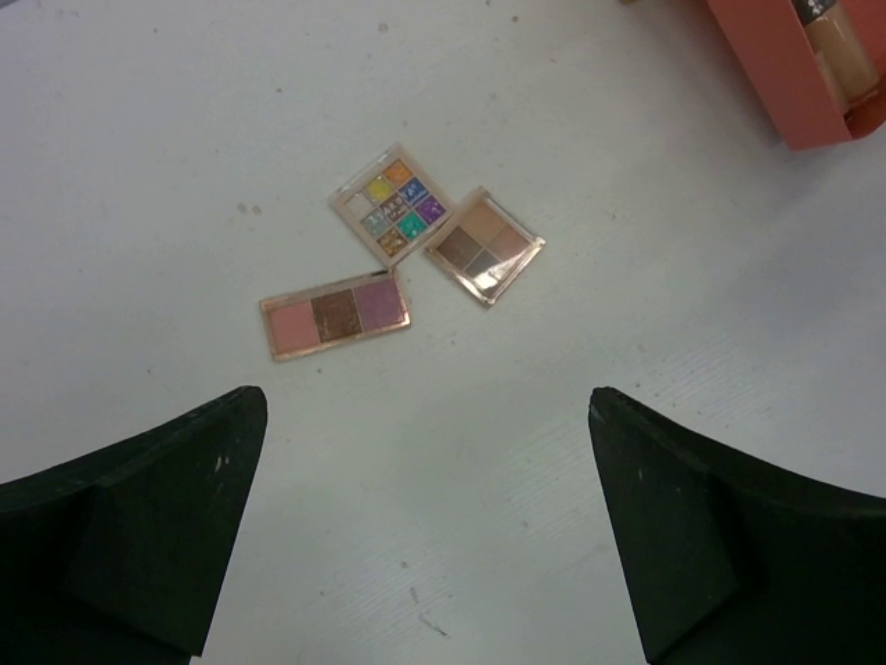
How wide is the tan palette located at [485, 248], so I know how far to open the claw? Reply in plain English.
2.6 inches
